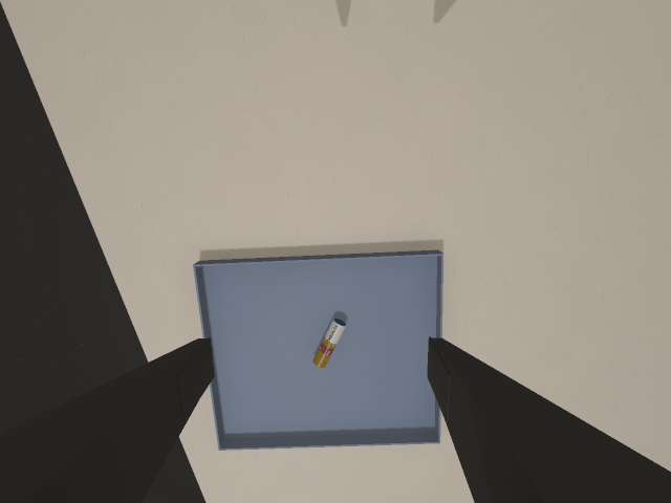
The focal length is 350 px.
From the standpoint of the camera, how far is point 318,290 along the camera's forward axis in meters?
0.447

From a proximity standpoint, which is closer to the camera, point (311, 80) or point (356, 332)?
point (311, 80)

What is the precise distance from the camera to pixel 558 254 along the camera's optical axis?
436mm

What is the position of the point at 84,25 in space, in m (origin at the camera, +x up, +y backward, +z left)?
(0.252, -0.388, 0.280)

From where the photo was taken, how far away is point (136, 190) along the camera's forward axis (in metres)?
0.426

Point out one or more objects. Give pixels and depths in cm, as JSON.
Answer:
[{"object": "tray", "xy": [285, 336], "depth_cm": 46.1}, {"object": "battery", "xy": [329, 343], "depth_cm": 44.2}]

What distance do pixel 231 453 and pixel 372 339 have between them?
10.66 inches

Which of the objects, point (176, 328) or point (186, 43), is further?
point (176, 328)

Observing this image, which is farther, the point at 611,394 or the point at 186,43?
the point at 611,394

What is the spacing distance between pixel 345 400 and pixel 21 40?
1.916 feet

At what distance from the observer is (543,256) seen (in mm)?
437

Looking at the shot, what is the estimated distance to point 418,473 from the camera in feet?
1.663

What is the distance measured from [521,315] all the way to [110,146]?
0.554m

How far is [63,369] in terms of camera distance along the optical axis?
141.3 cm

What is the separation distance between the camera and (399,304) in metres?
0.449

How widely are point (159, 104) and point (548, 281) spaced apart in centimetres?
52.2

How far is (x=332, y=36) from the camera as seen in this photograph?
387 millimetres

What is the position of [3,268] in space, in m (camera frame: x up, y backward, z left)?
(-0.066, -1.327, 1.266)
